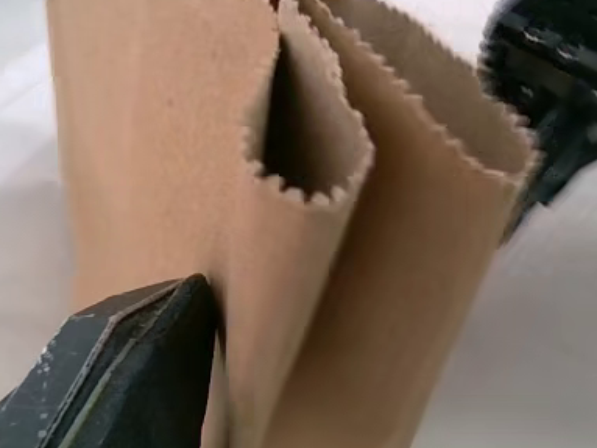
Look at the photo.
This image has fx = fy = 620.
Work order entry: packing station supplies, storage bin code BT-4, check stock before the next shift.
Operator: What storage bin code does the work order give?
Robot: The storage bin code is BT-4.
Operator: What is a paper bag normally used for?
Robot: Carrying or packing items
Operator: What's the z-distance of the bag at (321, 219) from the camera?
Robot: 6.7 cm
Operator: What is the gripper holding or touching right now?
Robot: The gripper appears to be touching a brown paper bag.
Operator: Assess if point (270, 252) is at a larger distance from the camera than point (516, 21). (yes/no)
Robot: no
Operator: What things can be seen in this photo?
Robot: A brown paper bag, black gripper fingers, a pale surface
